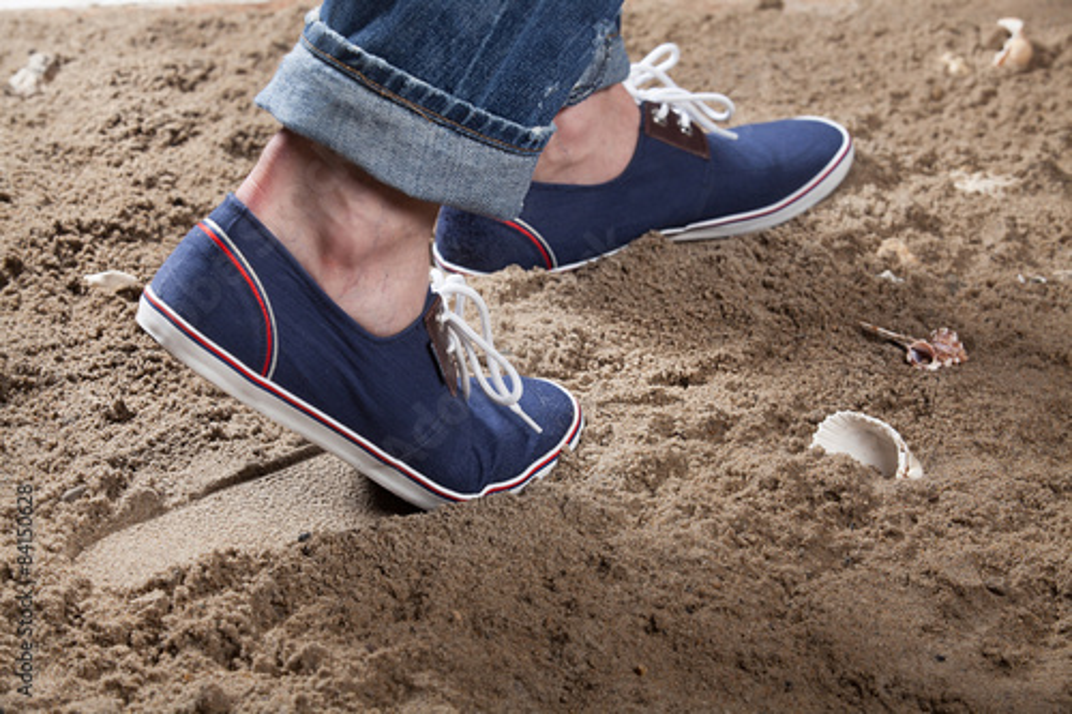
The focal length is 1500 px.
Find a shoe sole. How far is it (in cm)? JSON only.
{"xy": [320, 421], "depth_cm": 89.1}
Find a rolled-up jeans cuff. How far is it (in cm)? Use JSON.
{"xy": [402, 127], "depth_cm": 81.5}
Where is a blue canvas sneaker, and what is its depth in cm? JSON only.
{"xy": [356, 367], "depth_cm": 89.3}
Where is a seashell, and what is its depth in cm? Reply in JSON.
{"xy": [867, 444], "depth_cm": 100.7}
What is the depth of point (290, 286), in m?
0.870
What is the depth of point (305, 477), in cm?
98.2
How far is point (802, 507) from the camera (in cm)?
95.2
